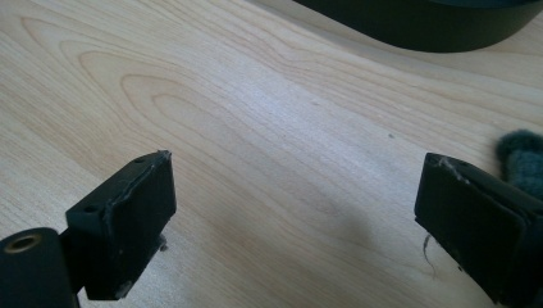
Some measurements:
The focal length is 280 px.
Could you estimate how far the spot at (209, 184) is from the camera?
12.6 centimeters
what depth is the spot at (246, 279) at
11.3 centimeters
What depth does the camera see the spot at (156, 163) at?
8.2 centimeters
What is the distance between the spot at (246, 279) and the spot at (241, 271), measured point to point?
0.4 centimeters
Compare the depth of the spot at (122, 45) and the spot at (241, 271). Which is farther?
the spot at (122, 45)
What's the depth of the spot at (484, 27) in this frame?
13.4 centimeters
